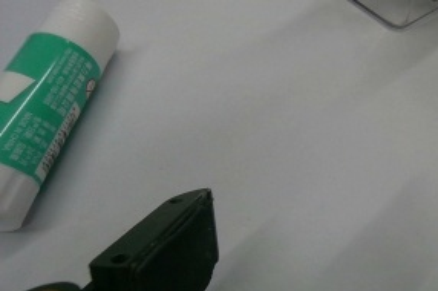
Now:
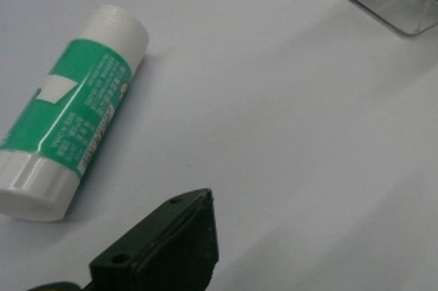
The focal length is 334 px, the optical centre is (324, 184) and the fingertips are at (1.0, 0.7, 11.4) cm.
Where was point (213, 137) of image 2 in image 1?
[189, 136]
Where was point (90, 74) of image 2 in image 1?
[50, 70]
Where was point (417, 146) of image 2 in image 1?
[408, 143]
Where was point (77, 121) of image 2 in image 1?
[34, 122]
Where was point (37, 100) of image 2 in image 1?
out of view
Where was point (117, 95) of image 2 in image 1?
[82, 93]
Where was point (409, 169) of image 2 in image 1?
[400, 168]
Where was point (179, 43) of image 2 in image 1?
[154, 38]
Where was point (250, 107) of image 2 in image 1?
[229, 105]
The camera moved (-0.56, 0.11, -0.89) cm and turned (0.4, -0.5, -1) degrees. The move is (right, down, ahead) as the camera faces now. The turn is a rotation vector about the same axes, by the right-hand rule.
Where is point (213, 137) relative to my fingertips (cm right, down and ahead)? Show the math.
In image 1: (189, 136)
Lens distortion: small
With the camera's turn undone = (189, 136) rotated by (-0.4, 0.5, 1) degrees = (193, 136)
Shift in x = 193 - 213 = -20 px
Pixels from centre = 193 - 324 = -131 px
Depth = (focal length × move right - pixels from centre × move ahead) / shift = (334 × (-0.56) - (-131) × (-0.89)) / (-20) = (-187.04 - 116.59) / (-20) = -303.63 / (-20) = 15.2 cm
Right of the camera = (x - centre x) × depth / focal length = (213 - 324) × 15.2 / 334 = -5.1 cm
Down from the camera = (y - centre y) × depth / focal length = (137 - 184) × 15.2 / 334 = -2.1 cm
Offset = (right, down, depth) - fingertips = (-5.1, -2.1, 15.2) - (1.0, 0.7, 11.4) = (-6.1, -2.8, 3.8) cm
Between the fingers? no
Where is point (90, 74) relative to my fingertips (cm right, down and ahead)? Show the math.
In image 1: (50, 70)
Lens distortion: small
With the camera's turn undone = (50, 70) rotated by (-0.4, 0.5, 1) degrees = (57, 69)
Shift in x = 57 - 90 = -33 px
Pixels from centre = 57 - 324 = -267 px
Depth = (focal length × move right - pixels from centre × move ahead) / shift = (334 × (-0.56) - (-267) × (-0.89)) / (-33) = (-187.04 - 237.63) / (-33) = -424.67 / (-33) = 12.9 cm
Right of the camera ≈ -9.2 cm
Down from the camera ≈ -4.3 cm
Offset = (right, down, depth) - fingertips = (-9.2, -4.3, 12.9) - (1.0, 0.7, 11.4) = (-10.2, -5.0, 1.5) cm
Between the fingers? no
